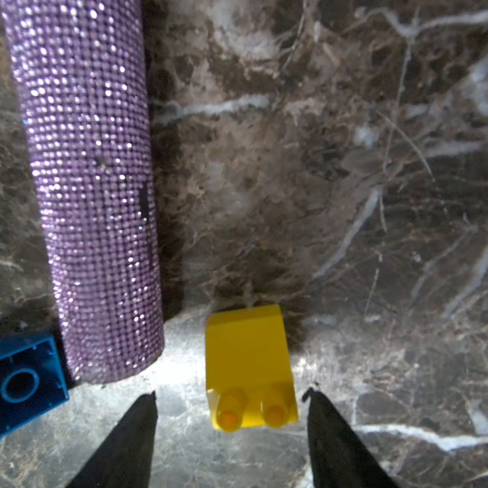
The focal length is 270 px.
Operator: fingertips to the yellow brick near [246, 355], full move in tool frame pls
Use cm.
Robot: right by 0.7, up by 0.9, forward by 1.4
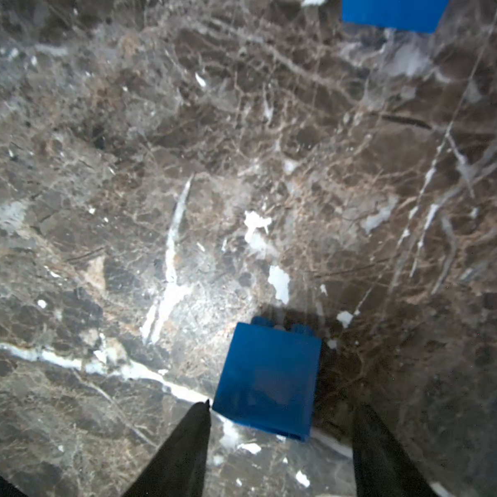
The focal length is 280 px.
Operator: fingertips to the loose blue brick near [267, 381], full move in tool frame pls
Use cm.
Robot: left by 0.4, up by 1.1, forward by 0.3
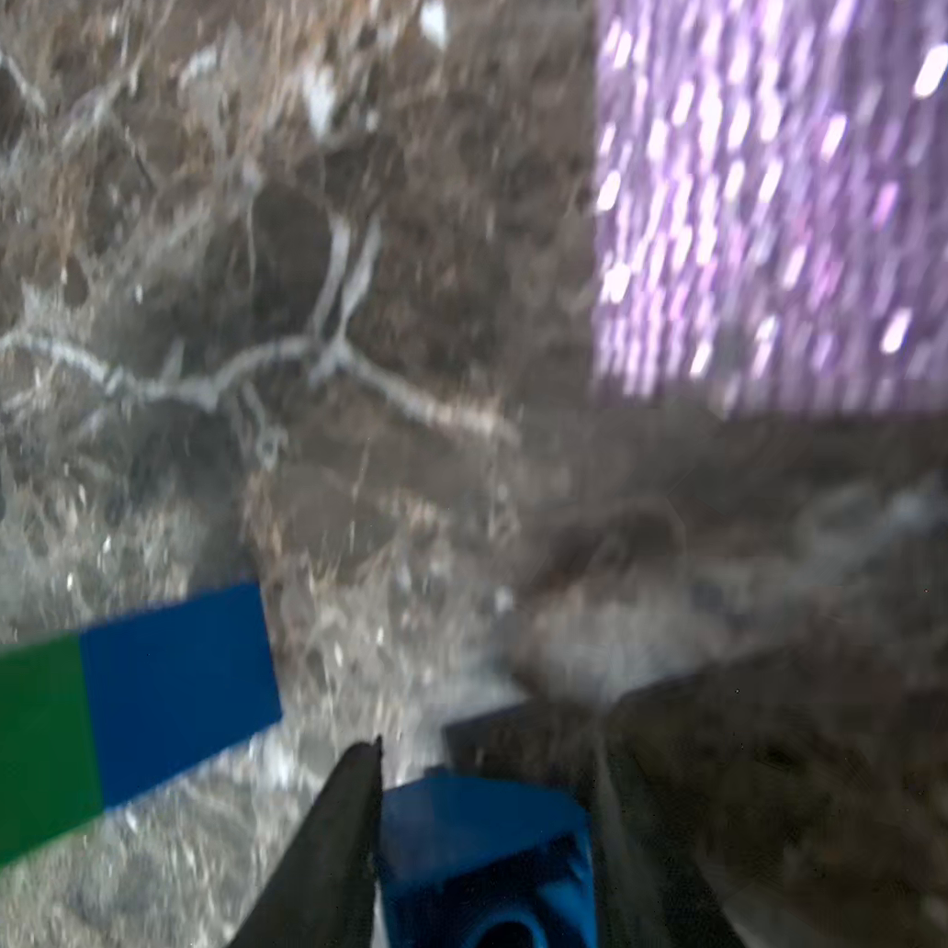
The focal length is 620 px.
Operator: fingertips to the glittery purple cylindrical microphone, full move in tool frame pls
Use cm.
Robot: right by 4.0, up by 8.2, forward by 2.2
